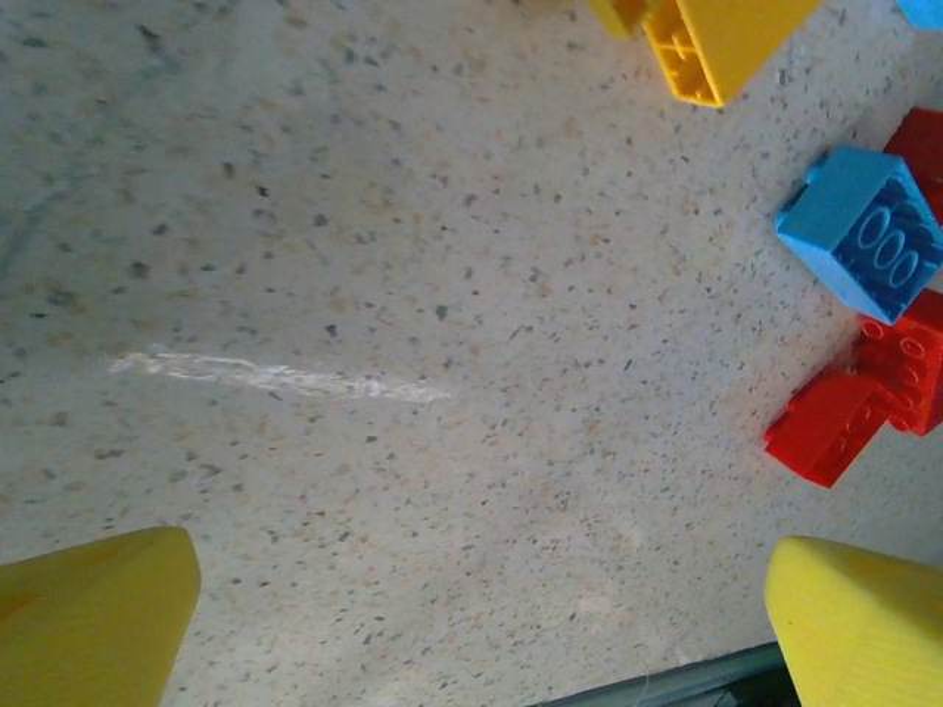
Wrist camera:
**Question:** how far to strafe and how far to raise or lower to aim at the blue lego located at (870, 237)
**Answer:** right 12.0 cm and up 2.5 cm

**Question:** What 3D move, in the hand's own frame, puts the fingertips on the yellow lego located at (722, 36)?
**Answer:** right 5.2 cm, up 7.8 cm and forward 7.5 cm

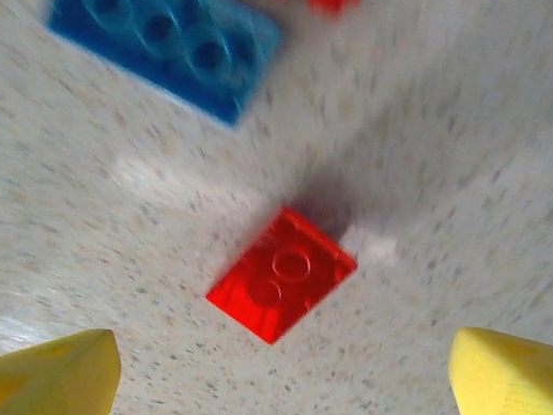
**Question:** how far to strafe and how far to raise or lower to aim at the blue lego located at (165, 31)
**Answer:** left 3.3 cm and up 6.1 cm

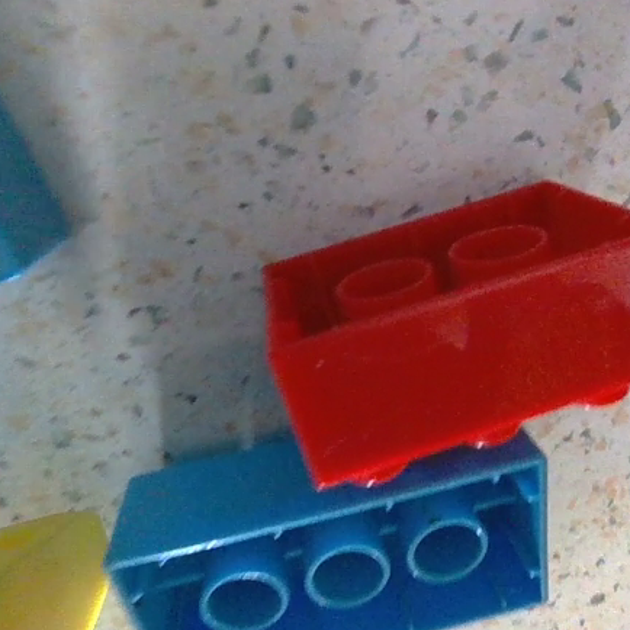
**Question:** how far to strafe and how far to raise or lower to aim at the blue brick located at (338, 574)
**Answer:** left 0.6 cm and down 0.0 cm

